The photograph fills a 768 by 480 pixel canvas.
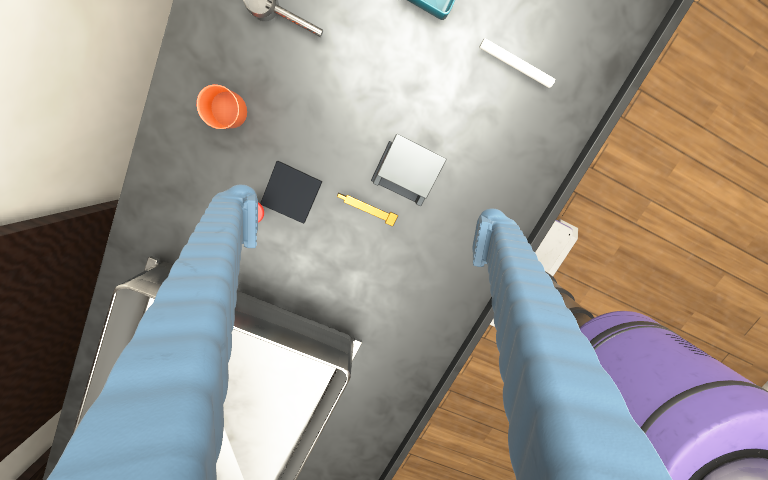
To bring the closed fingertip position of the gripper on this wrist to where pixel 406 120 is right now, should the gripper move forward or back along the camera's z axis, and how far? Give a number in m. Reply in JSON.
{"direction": "forward", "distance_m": 0.373}

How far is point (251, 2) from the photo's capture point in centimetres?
60.8

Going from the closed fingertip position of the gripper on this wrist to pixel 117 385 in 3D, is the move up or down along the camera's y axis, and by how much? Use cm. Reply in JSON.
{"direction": "down", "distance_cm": 4.6}

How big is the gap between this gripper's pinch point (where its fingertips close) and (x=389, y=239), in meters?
0.444

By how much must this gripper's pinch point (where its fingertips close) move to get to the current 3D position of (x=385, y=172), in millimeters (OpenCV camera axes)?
(16, -117, 352)

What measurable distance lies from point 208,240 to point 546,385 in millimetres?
153

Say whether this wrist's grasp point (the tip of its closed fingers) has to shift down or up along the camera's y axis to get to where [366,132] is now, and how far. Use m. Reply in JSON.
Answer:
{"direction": "up", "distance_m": 0.203}

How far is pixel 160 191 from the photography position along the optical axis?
2.296 ft

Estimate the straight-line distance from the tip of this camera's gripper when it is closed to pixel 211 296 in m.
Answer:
0.199

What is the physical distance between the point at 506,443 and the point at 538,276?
2.420 m

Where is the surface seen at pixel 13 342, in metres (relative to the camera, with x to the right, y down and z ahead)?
(-1.267, 0.351, 1.144)

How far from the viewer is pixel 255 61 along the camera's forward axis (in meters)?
0.637

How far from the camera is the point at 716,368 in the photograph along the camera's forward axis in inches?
25.24

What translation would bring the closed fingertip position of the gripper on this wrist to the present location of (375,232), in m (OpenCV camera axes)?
(-0.005, -0.001, 0.437)

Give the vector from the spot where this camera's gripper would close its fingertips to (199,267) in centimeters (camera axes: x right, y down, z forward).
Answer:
(-5.8, 2.6, -17.2)

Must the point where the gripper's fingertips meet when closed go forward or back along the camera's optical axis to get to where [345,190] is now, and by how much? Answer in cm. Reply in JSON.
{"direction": "forward", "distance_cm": 40.9}

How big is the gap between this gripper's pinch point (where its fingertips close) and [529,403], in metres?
0.229

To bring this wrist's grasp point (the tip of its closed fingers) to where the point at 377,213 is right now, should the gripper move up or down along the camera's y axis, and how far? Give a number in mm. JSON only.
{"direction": "up", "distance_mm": 41}

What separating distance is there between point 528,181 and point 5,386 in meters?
1.851

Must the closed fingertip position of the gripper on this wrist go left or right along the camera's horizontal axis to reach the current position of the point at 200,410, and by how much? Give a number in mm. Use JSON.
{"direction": "left", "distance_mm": 23}
